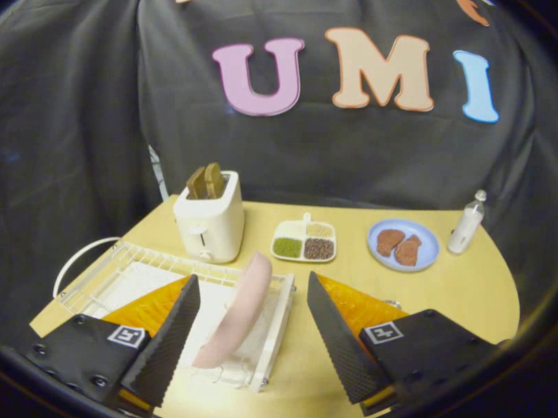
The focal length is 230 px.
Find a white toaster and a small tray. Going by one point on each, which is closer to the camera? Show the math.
White toaster: at (211, 220), depth ≈ 45.2 cm
Small tray: at (303, 231), depth ≈ 59.0 cm
Comparison: 45.2 < 59.0
Closer: white toaster
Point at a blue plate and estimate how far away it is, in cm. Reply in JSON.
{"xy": [413, 229], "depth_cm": 51.6}
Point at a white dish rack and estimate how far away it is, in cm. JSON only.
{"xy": [149, 269], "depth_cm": 46.4}
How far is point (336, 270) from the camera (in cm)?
46.3
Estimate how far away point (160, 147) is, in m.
0.899
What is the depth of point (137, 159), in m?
0.863
